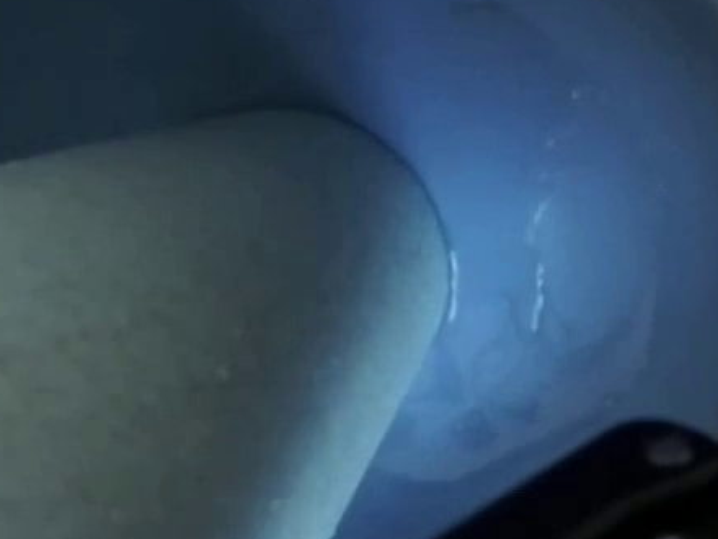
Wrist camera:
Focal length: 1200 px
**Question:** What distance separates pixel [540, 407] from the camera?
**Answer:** about 206 millimetres

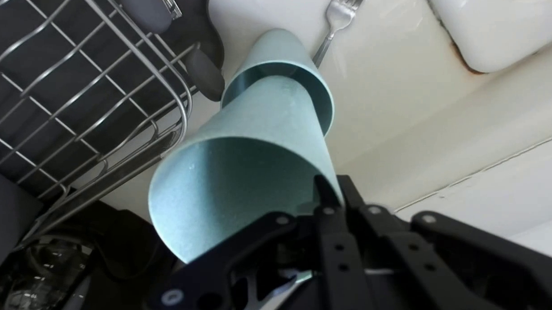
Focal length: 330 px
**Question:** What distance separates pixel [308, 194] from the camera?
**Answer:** about 201 millimetres

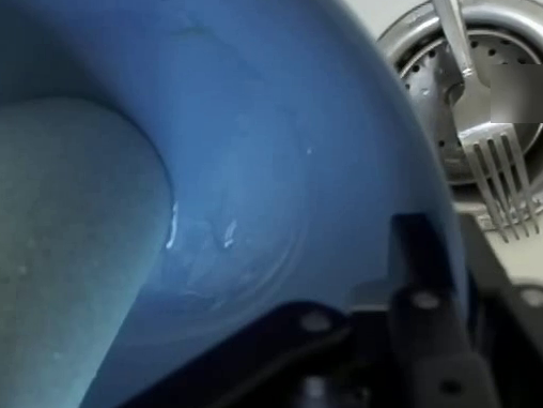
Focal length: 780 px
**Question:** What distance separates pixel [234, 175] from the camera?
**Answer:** about 210 millimetres

